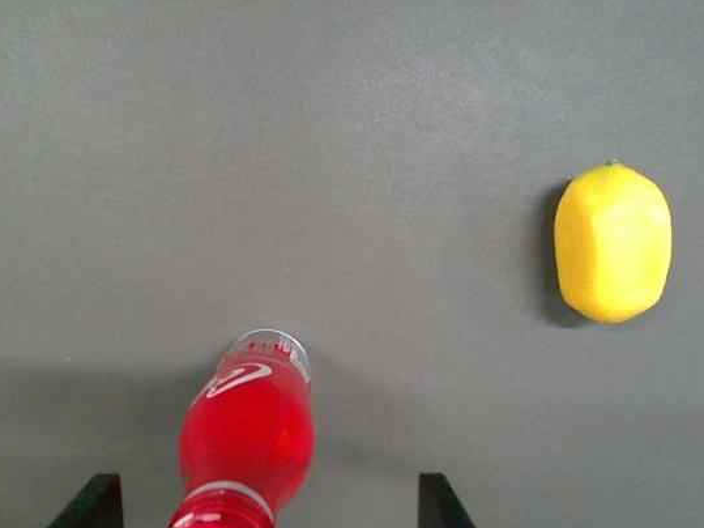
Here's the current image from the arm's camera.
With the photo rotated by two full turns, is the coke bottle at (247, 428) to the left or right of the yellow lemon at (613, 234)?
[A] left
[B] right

[A]

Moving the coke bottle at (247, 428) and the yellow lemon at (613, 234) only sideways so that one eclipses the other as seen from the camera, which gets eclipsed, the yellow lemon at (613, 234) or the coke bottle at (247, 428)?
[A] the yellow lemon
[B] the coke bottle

[A]

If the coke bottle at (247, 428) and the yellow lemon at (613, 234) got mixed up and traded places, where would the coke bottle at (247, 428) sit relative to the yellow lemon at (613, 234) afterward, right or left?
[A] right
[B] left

[A]

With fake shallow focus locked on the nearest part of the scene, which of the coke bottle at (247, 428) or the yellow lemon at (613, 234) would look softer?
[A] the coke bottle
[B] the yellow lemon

[B]

